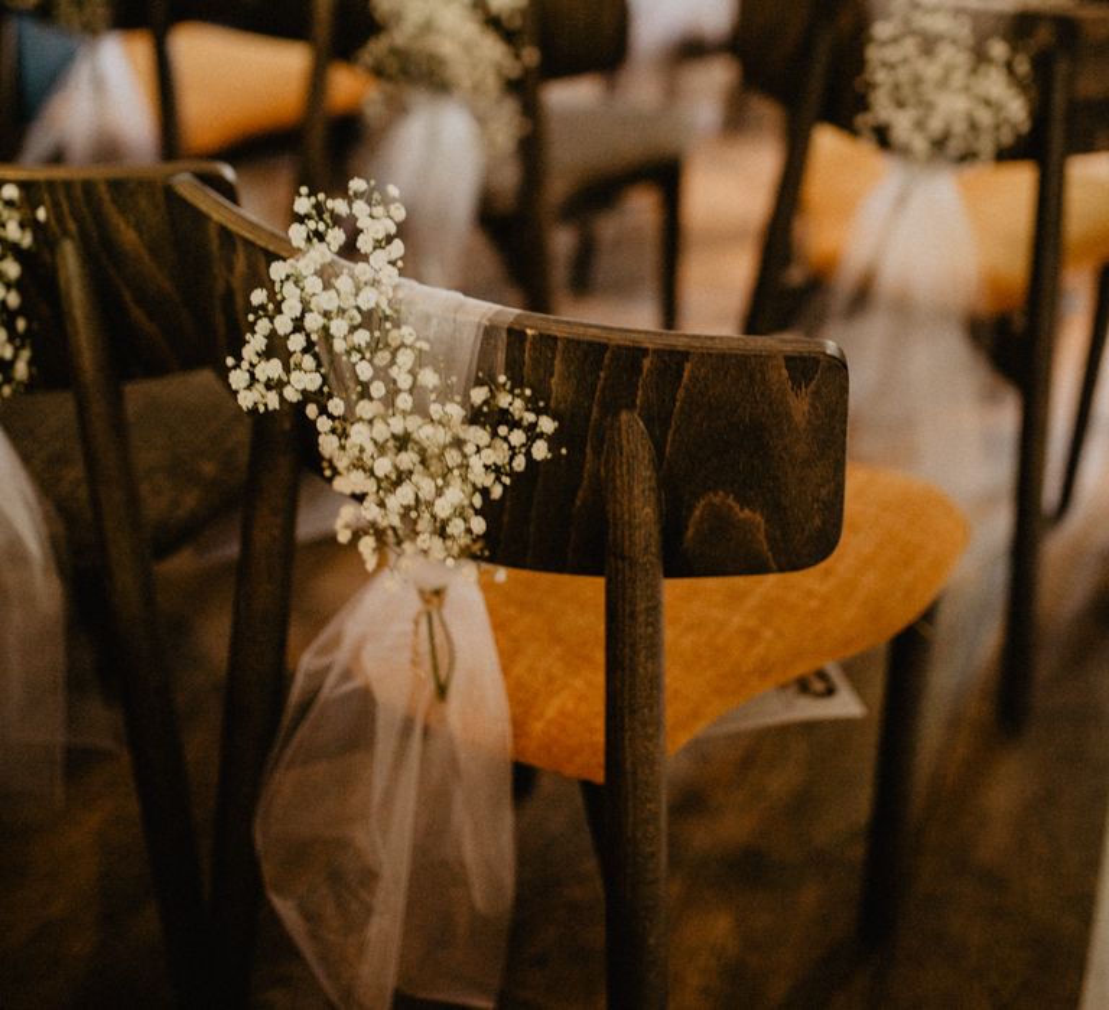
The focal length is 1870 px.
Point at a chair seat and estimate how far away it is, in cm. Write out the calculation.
Location: (722, 618)
Endpoints: (510, 700), (965, 540)
Apparent span = √((965 - 510)² + (700 - 540)²) = 482 px
Real span ≈ 38.8 cm
Depth = focal length · real span / apparent span = 1870 · 38.8 / 482 = 150.5 cm
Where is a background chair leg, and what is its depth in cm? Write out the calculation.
Location: (1038, 384)
Endpoints: (1015, 730), (1062, 32)
Apparent span = √((1062 - 1015)² + (730 - 32)²) = 700 px
Real span ≈ 71.9 cm
Depth = focal length · real span / apparent span = 1870 · 71.9 / 700 = 192.1 cm
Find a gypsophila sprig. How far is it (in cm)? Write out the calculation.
Location: (381, 390)
Endpoints: (295, 202), (477, 554)
Apparent span = √((477 - 295)² + (554 - 202)²) = 396 px
Real span ≈ 27.2 cm
Depth = focal length · real span / apparent span = 1870 · 27.2 / 396 = 128.4 cm
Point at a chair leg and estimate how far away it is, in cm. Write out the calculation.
Location: (137, 638)
Endpoints: (68, 240), (195, 1002)
Apparent span = √((195 - 68)² + (1002 - 240)²) = 773 px
Real span ≈ 63.0 cm
Depth = focal length · real span / apparent span = 1870 · 63.0 / 773 = 152.4 cm
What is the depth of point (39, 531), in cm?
161.2
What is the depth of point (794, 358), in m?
1.19
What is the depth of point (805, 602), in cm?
152.9
